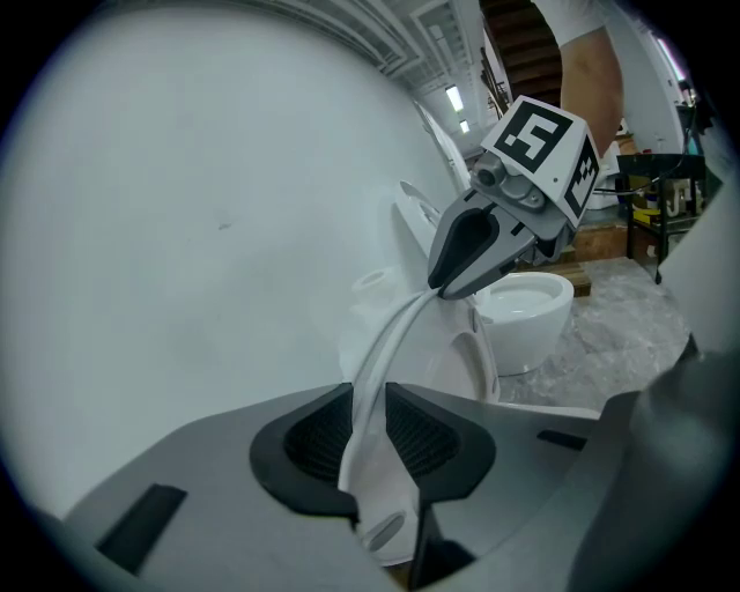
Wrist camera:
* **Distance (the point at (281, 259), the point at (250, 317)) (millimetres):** 141
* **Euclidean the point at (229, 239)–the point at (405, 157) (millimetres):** 1177
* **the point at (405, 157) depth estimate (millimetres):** 965
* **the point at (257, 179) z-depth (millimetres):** 316
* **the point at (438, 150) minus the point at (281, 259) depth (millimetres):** 1539
